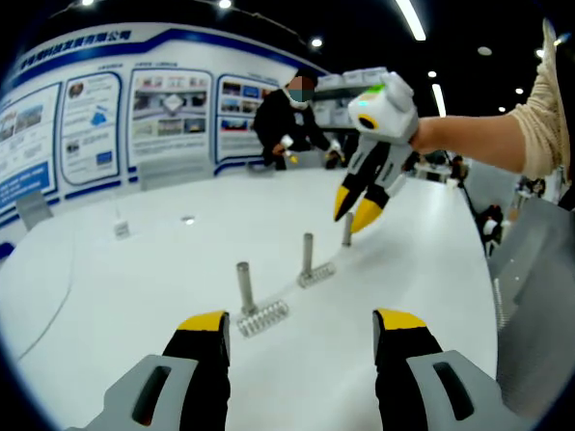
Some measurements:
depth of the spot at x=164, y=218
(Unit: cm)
45.0
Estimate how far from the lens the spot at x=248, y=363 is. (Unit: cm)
13.2
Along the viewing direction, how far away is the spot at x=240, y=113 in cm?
218.5
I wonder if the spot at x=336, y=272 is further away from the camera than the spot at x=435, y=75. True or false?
false
